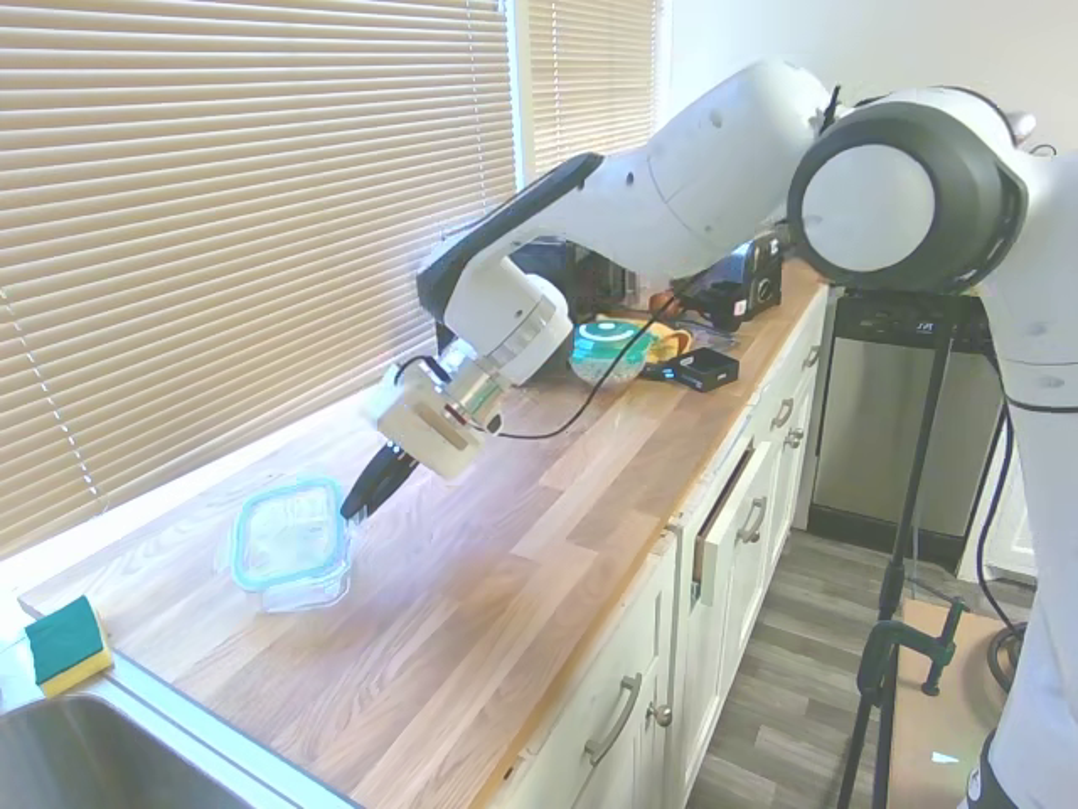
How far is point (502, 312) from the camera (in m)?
0.667
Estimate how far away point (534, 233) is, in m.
0.587
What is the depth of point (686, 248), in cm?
51.5
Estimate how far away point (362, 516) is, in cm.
77.1
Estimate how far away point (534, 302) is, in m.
0.685
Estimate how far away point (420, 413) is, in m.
0.736
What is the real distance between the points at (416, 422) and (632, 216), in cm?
34.5
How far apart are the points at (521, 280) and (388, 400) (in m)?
0.186
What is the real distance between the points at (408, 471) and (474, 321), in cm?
22.0
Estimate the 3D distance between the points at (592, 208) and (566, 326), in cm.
17.9
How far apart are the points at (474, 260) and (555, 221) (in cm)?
10.4
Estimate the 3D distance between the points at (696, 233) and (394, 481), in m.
0.454
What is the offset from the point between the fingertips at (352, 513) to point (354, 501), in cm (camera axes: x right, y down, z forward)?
0.4, -1.5, -0.8
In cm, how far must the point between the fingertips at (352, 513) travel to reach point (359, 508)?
2.0
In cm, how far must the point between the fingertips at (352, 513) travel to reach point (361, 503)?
2.3
